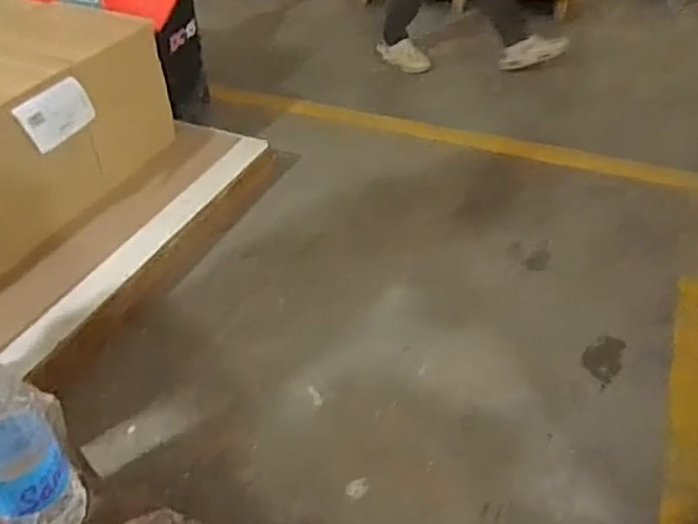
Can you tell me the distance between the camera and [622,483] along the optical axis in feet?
4.739

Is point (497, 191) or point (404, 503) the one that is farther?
point (497, 191)

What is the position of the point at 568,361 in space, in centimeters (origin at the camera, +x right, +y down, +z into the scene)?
(54.5, 24.1, 172.1)

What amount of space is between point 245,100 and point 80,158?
3.026ft

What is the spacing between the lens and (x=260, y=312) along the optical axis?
5.894 ft

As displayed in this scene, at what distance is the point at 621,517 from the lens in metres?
1.385

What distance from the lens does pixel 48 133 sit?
1.771 meters

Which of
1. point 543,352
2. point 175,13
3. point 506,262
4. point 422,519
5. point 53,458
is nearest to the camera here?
point 53,458

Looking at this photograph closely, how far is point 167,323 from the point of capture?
1.750 metres

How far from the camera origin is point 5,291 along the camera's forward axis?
73.64 inches

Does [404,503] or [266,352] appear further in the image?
[266,352]

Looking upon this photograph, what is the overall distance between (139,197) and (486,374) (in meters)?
1.116

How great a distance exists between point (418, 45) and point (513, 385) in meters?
1.604

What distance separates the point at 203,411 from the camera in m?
1.663

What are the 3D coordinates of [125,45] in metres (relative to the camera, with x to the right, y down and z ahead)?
(-0.623, -0.613, 1.989)

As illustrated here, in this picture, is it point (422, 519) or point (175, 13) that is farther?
point (175, 13)

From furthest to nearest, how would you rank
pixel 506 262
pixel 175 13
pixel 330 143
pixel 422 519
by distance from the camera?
pixel 330 143
pixel 175 13
pixel 506 262
pixel 422 519

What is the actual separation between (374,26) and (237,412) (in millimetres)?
1728

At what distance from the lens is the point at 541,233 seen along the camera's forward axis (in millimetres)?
2080

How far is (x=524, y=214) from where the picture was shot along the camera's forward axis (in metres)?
2.153

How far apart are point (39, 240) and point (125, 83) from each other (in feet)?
1.611

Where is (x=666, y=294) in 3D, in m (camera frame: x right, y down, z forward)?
(0.778, 0.077, 1.681)

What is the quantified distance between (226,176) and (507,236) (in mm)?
865
